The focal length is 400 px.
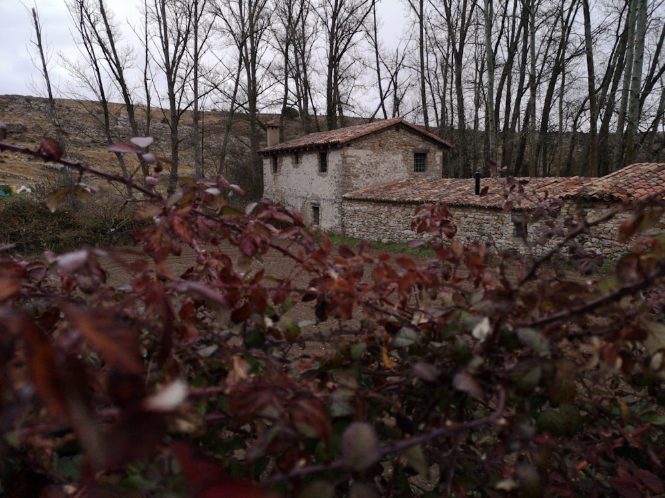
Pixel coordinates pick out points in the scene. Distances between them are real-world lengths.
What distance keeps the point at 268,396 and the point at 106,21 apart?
62.8ft

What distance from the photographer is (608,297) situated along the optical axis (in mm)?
691

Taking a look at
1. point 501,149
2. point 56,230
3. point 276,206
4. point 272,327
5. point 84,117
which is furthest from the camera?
point 84,117

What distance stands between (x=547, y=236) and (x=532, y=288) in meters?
0.80

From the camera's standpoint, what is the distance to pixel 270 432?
608mm

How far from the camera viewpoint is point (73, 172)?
17375 millimetres

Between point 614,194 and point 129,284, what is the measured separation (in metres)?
10.5

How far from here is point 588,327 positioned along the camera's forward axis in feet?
2.79

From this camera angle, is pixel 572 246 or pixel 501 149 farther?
pixel 501 149

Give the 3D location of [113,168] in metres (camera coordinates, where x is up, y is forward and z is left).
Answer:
(5.96, 29.72, 16.17)

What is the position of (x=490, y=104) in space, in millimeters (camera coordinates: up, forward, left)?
(5456, 15188, -5958)

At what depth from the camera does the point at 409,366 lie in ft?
3.76

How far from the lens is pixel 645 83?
16.9 m

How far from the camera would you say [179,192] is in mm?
1109

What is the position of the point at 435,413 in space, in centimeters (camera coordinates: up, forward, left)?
(-38, 93, -24)

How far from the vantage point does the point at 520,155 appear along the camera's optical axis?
59.6 feet

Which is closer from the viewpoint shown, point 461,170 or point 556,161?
point 461,170

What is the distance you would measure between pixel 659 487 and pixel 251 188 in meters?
22.3

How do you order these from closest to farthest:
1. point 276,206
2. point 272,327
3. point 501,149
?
point 272,327 → point 276,206 → point 501,149

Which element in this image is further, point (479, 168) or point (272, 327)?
point (479, 168)

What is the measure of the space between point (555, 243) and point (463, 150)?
41.3 ft

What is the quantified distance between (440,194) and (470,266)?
12.1 metres

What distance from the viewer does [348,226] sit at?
1516 centimetres
